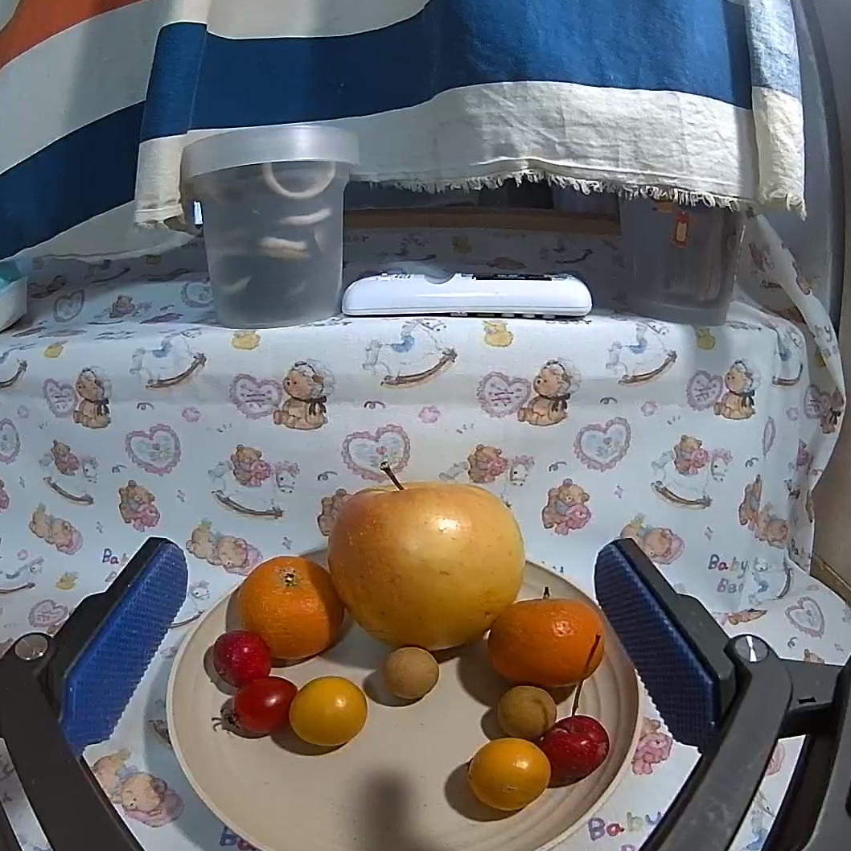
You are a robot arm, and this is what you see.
- Would the red berry-like fruit at (241, 659) be in the half of this photo touching the neighbouring image if the neighbour went on the right?
- no
- Is the red berry-like fruit at (241, 659) closer to the image's left edge than to its right edge?
- yes
